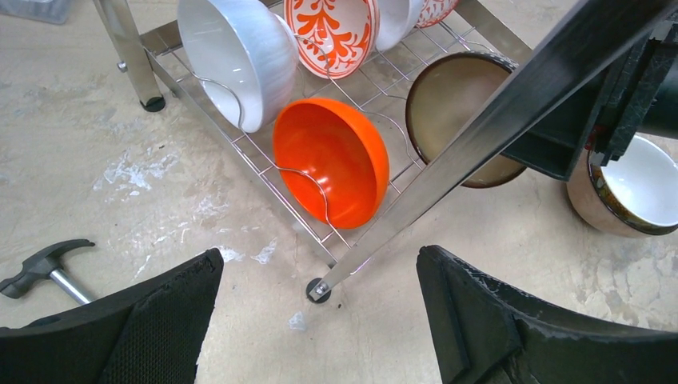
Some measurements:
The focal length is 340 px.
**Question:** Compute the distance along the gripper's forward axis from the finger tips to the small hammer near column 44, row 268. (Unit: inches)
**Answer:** 2.4 inches along the approach axis.

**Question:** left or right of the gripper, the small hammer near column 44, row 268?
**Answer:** That's left.

